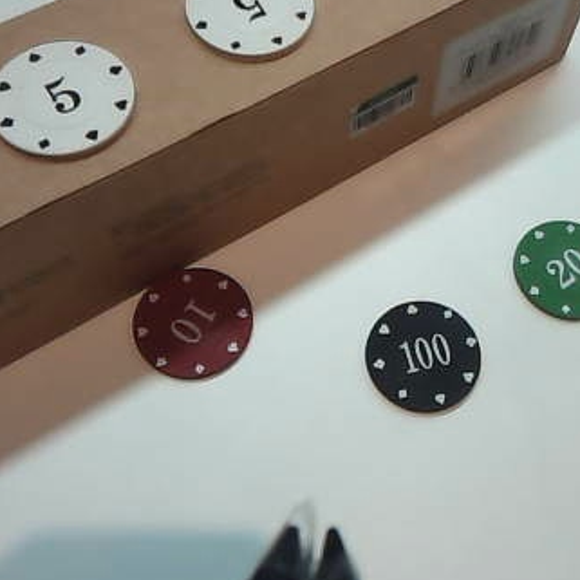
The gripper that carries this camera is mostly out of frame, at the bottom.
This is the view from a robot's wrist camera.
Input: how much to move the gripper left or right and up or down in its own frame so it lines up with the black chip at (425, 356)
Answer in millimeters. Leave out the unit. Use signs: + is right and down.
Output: (20, 88)
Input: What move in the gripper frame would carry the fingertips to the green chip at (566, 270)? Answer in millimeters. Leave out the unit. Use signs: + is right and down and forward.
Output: (71, 74, 185)
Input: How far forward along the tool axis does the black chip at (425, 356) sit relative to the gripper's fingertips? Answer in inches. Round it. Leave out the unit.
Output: 6
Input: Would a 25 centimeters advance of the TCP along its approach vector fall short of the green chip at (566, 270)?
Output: No
